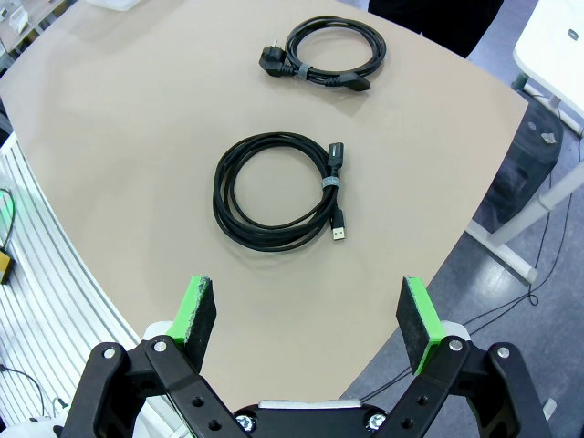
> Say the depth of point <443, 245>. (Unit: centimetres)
34.2 cm.
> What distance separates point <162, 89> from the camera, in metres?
0.475 m.
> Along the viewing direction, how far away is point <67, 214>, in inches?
16.7 in.
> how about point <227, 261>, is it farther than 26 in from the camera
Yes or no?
No.
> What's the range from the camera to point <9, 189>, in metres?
0.664 m.
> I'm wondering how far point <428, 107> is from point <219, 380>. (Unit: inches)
16.9 in.
